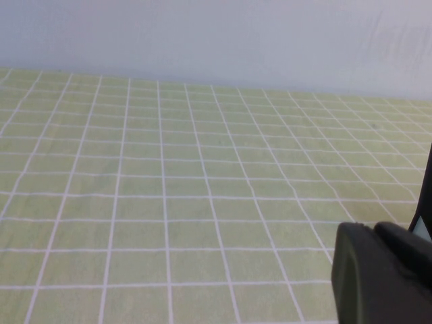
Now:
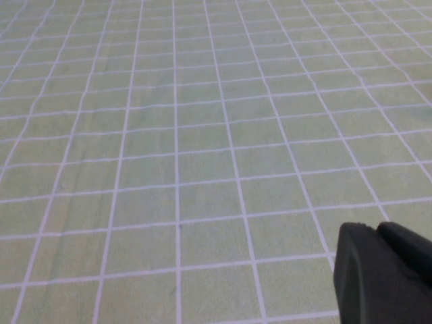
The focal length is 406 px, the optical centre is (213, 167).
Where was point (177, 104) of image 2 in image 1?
[117, 196]
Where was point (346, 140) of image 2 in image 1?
[278, 252]
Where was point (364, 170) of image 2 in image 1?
[292, 285]
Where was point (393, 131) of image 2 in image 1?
[320, 246]
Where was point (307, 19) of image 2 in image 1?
[251, 126]
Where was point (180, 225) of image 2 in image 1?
out of view
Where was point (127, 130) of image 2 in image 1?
[61, 219]
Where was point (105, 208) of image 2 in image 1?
[22, 307]
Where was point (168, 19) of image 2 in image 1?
[121, 108]
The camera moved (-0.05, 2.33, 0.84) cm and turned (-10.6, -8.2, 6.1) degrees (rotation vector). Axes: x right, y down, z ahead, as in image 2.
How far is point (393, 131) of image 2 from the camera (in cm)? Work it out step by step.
Match in image 1: (320, 246)
Lens distortion: small
With the camera's turn undone = (320, 246) rotated by (10.6, 8.2, -6.1) degrees = (387, 157)
Parallax in y = 157 - 131 = 26 px
Pixels from centre = 157 - 167 = -10 px
Depth = (focal length × move down - pixels from centre × move ahead) / parallax = (406 × 2.33 - (-10) × 0.84) / 26 = (945.98 - (-8.4)) / 26 = 954.38 / 26 = 36.7 cm
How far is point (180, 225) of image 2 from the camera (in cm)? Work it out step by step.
Match in image 1: out of view, so can't triangulate
Depth by eye ≈ 30.7 cm
